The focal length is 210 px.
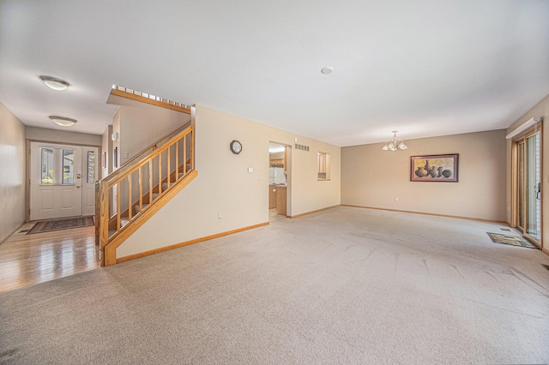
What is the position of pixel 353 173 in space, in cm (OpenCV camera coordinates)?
(327, -37, 851)

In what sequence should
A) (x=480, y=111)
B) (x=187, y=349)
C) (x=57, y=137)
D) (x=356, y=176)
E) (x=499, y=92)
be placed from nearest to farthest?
(x=187, y=349), (x=499, y=92), (x=480, y=111), (x=57, y=137), (x=356, y=176)

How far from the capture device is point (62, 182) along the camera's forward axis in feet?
19.6

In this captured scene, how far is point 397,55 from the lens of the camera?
225cm

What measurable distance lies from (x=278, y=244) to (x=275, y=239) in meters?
0.31

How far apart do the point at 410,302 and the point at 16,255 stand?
17.5 ft

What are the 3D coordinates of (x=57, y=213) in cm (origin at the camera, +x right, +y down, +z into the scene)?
(-614, 89, 586)

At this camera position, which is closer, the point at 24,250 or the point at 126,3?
the point at 126,3

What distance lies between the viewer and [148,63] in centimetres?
246

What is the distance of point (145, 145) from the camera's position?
4.45 m

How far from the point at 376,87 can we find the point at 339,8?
5.66ft

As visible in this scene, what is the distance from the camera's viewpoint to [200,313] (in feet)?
6.14

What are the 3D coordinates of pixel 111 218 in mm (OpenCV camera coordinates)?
(-3278, 718, 4168)

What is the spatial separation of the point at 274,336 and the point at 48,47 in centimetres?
354

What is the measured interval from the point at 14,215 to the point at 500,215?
11907mm

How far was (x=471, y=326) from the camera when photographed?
1.71 m

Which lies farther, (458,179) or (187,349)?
(458,179)

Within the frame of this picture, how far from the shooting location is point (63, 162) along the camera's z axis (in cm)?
602

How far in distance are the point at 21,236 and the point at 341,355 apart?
238 inches

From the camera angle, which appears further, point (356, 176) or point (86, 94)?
point (356, 176)

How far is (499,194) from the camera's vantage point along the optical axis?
5.73 m

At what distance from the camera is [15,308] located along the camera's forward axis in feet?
6.28

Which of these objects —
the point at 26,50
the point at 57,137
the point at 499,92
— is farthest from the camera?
the point at 57,137
